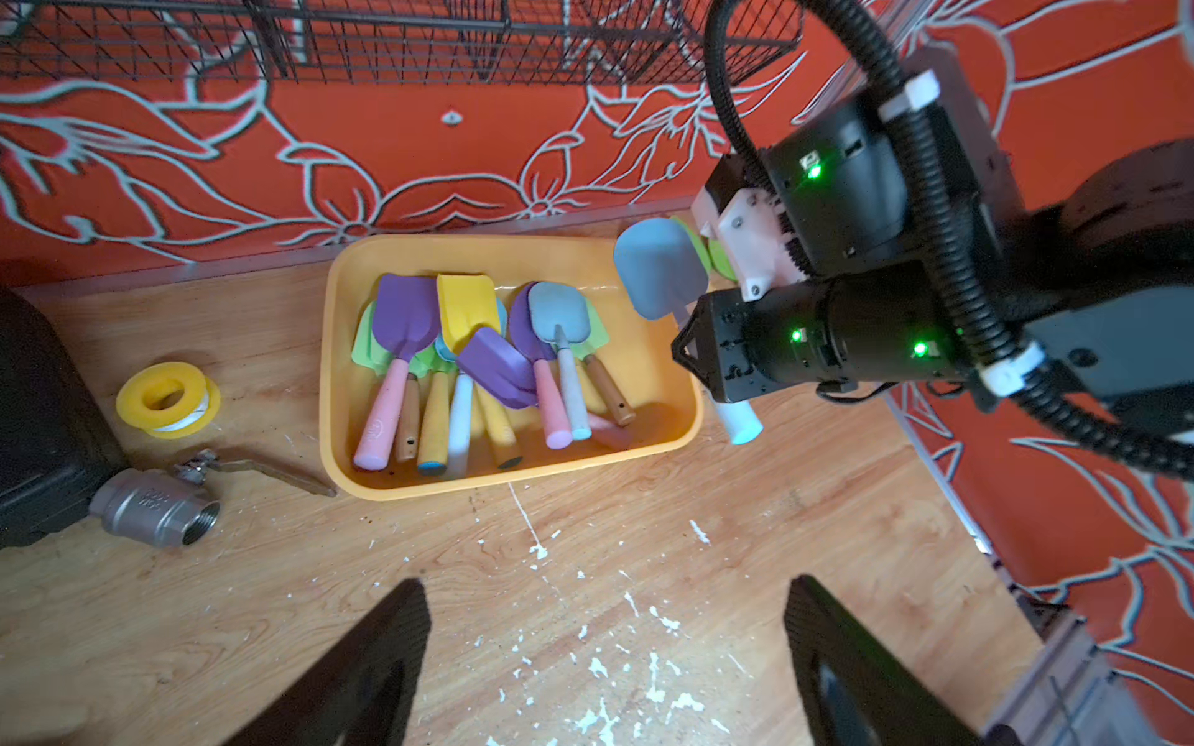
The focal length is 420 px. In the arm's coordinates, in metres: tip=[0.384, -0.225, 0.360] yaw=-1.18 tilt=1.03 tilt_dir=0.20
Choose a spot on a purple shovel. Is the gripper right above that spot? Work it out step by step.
Purple shovel: pixel (404, 312)
Where the gripper would land: (490, 616)
Error right in the image ≈ -0.125 m
Error up in the image ≈ 0.255 m
Image right, in the arm's axes = (cos(yaw), sin(yaw)) = (cos(-1.18), sin(-1.18)) = (0.381, -0.925)
Image up, in the arm's axes = (-sin(yaw), cos(yaw)) = (0.925, 0.381)
Move = error right × image right + error up × image up = -0.125 × (0.381, -0.925) + 0.255 × (0.925, 0.381) = (0.188, 0.213) m
New position = tip + move = (0.384, -0.225) + (0.188, 0.213) = (0.572, -0.012) m
Length of the move = √(0.188² + 0.213²) = 0.284 m
Lined up (within 0.02 m)? 0.284 ≥ 0.02, so no
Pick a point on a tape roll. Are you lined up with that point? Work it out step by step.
Tape roll: pixel (168, 421)
Where the gripper would land: (490, 616)
Error right in the image ≈ -0.280 m
Error up in the image ≈ 0.129 m
Image right, in the arm's axes = (cos(yaw), sin(yaw)) = (cos(-1.18), sin(-1.18)) = (0.381, -0.925)
Image up, in the arm's axes = (-sin(yaw), cos(yaw)) = (0.925, 0.381)
Move = error right × image right + error up × image up = -0.280 × (0.381, -0.925) + 0.129 × (0.925, 0.381) = (0.013, 0.308) m
New position = tip + move = (0.384, -0.225) + (0.013, 0.308) = (0.397, 0.083) m
Length of the move = √(0.013² + 0.308²) = 0.308 m
Lined up (within 0.02 m)? 0.308 ≥ 0.02, so no
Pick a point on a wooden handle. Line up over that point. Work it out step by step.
Wooden handle: pixel (603, 382)
Where the gripper would land: (490, 616)
Error right in the image ≈ 0.092 m
Error up in the image ≈ 0.215 m
Image right, in the arm's axes = (cos(yaw), sin(yaw)) = (cos(-1.18), sin(-1.18)) = (0.381, -0.925)
Image up, in the arm's axes = (-sin(yaw), cos(yaw)) = (0.925, 0.381)
Move = error right × image right + error up × image up = 0.092 × (0.381, -0.925) + 0.215 × (0.925, 0.381) = (0.234, -0.003) m
New position = tip + move = (0.384, -0.225) + (0.234, -0.003) = (0.618, -0.228) m
Length of the move = √(0.234² + (-0.003)²) = 0.234 m
Lined up already (within 0.02 m)? 0.234 ≥ 0.02, so no
